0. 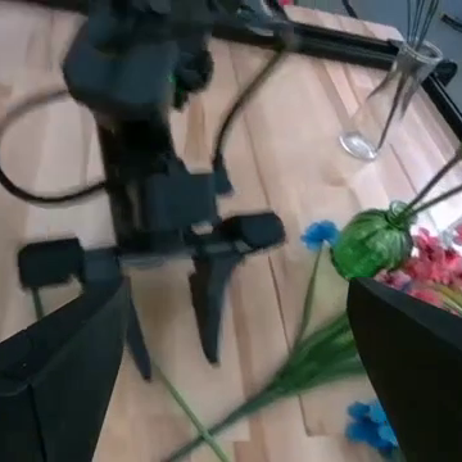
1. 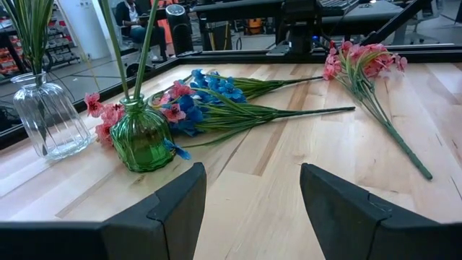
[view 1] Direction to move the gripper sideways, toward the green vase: left.
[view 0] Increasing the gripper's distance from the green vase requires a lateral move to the left.
